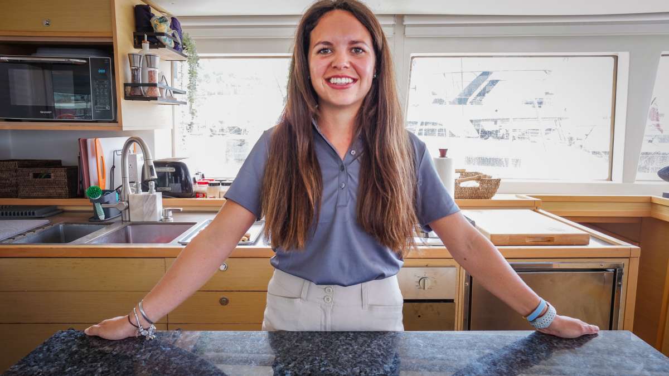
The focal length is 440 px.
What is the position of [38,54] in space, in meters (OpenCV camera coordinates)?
(-1.41, -0.63, 2.11)

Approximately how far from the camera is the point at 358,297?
1.10 m

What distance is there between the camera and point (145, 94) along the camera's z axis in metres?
2.13

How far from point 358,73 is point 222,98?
201 cm

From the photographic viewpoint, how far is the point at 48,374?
2.33 feet

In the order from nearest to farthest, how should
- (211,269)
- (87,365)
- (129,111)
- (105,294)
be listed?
(87,365) → (211,269) → (105,294) → (129,111)

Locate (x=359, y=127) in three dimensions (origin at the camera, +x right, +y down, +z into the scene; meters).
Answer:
(0.07, -0.16, 1.17)

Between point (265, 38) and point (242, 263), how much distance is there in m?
1.53

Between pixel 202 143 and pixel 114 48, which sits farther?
pixel 202 143

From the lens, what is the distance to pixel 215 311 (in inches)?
73.7

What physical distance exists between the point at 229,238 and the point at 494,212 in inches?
69.1

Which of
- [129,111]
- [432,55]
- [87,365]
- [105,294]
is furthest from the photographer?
[432,55]

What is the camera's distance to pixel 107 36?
205cm

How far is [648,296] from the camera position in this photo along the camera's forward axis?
8.90ft

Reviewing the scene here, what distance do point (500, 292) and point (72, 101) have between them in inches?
80.5

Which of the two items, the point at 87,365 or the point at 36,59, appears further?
the point at 36,59

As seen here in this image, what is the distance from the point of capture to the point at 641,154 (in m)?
2.98

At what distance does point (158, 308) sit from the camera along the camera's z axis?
0.94m

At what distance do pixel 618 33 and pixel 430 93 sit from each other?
1162 millimetres

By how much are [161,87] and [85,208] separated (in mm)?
860

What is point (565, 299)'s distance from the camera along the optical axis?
188 centimetres

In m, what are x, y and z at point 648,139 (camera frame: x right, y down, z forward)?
(2.11, -0.33, 2.98)

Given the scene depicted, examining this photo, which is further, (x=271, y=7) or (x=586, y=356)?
(x=271, y=7)
